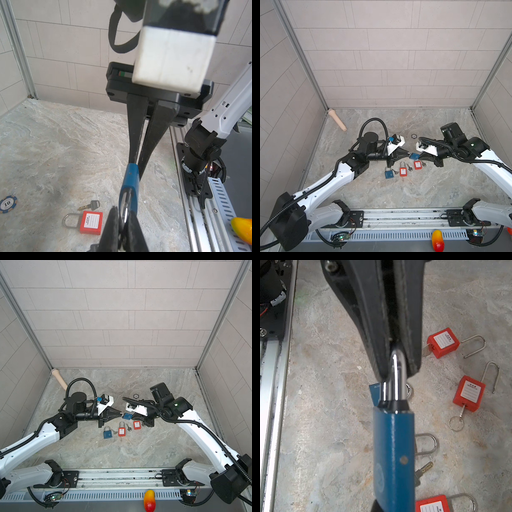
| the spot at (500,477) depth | 0.319 metres |
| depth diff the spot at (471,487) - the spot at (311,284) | -0.149 metres |
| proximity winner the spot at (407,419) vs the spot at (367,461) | The spot at (407,419) |
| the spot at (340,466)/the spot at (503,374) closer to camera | The spot at (340,466) |
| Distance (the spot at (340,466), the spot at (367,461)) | 0.041 metres |
